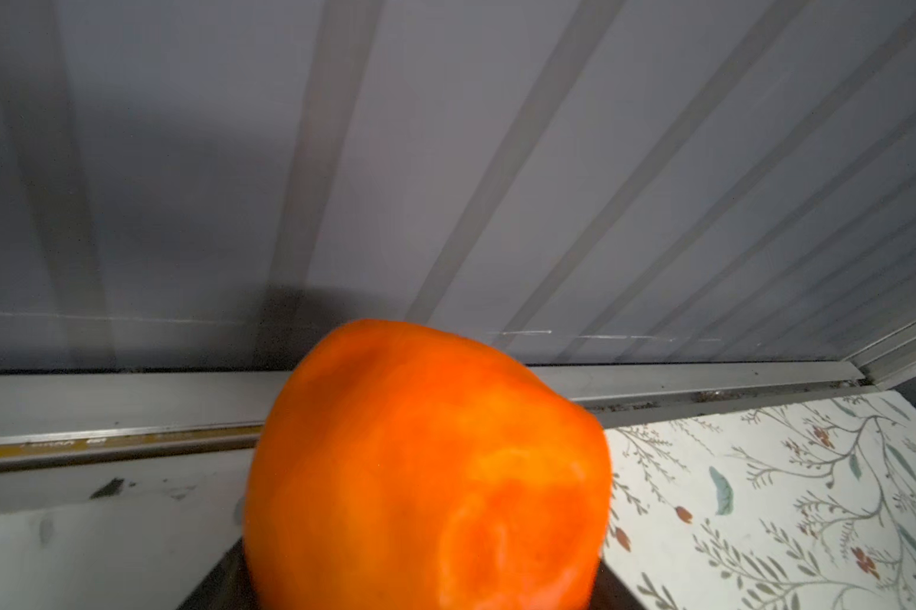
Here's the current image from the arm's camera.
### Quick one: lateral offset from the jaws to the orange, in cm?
Right: 0.4 centimeters

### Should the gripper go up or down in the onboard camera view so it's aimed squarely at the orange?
Up

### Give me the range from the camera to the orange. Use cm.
About 6.5 centimeters

